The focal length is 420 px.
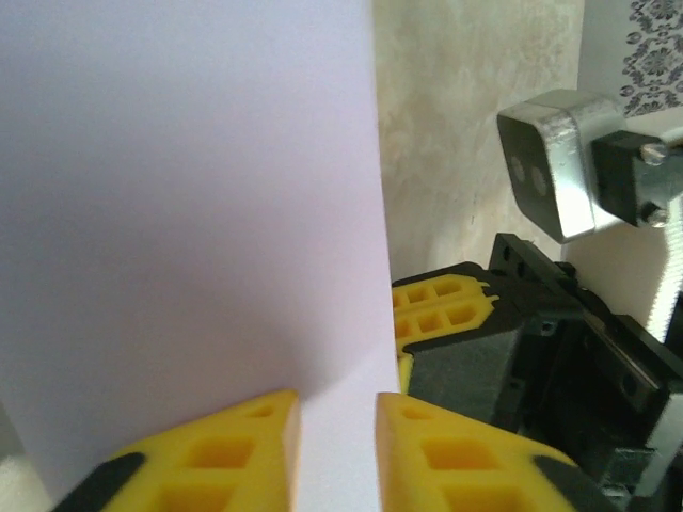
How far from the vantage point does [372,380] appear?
10.9 centimetres

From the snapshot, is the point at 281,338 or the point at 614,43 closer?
the point at 281,338

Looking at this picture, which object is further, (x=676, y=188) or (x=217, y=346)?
(x=676, y=188)

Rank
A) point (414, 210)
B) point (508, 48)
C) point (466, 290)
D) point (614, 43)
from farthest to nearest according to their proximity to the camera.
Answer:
1. point (614, 43)
2. point (508, 48)
3. point (414, 210)
4. point (466, 290)

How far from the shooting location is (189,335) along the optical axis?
76 millimetres

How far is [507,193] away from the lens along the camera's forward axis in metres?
0.332

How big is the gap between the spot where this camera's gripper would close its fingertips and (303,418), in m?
0.009

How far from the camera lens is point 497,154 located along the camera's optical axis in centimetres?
29.9

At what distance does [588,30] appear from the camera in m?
0.527

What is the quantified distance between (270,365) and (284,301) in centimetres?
1.4

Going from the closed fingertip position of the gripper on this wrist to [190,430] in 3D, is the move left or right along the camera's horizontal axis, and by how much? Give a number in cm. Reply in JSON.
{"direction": "left", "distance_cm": 2.6}

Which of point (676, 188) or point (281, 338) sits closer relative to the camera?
point (281, 338)

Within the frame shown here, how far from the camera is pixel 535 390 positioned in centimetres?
14.5

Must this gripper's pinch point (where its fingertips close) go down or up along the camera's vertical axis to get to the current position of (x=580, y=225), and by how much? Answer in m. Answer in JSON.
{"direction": "up", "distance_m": 0.045}

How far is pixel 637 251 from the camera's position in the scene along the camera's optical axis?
13.2 centimetres

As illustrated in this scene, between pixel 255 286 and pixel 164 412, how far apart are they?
1.12 inches

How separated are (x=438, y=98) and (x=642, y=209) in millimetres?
127

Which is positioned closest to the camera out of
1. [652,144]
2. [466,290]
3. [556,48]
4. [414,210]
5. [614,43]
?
[652,144]

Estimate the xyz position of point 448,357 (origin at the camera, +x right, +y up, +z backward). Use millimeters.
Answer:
(36, -31, -133)

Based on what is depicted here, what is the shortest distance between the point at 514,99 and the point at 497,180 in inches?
2.52

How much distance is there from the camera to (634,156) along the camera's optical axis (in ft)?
0.351

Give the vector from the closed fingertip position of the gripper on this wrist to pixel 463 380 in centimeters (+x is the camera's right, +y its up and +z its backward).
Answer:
(4.1, -0.5, -4.3)

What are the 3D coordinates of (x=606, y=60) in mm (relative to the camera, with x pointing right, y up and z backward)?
(345, 253, -525)

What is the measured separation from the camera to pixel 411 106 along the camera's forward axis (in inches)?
7.67

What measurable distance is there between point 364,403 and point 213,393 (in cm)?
4.3

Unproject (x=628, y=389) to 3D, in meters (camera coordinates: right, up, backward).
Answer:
(0.084, -0.037, -0.119)
